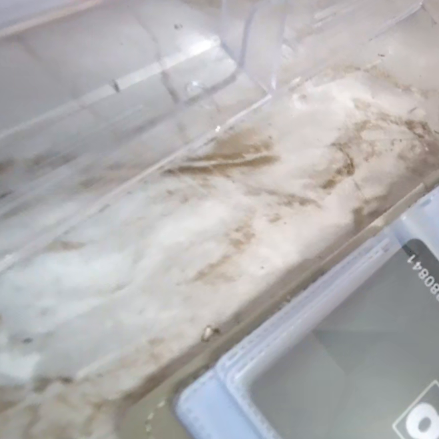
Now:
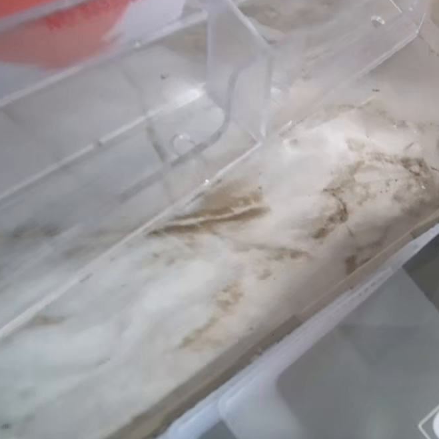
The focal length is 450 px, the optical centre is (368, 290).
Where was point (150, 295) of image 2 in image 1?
[165, 229]
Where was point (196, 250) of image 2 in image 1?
[209, 190]
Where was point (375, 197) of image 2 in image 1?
[380, 154]
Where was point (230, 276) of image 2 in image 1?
[242, 218]
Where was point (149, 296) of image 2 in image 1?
[164, 230]
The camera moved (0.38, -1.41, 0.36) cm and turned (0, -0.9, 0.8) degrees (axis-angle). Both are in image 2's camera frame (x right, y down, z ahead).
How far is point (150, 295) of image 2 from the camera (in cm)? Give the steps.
Same point in image 1: (165, 229)
Lens distortion: small
With the camera's turn undone = (165, 229) rotated by (0, 0.9, -0.8) degrees = (173, 232)
Parallax in y = 232 - 295 = -63 px
Pixels from centre = 232 - 290 = -58 px
Depth = (focal length × move down - pixels from centre × move ahead) / parallax = (450 × (-1.41) - (-58) × 0.36) / (-63) = (-634.5 - (-20.88)) / (-63) = -613.62 / (-63) = 9.7 cm
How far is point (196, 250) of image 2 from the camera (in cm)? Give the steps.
Same point in image 1: (209, 190)
Lens distortion: small, but non-square pixels can throw off triangulation
Depth by eye ≈ 11.4 cm
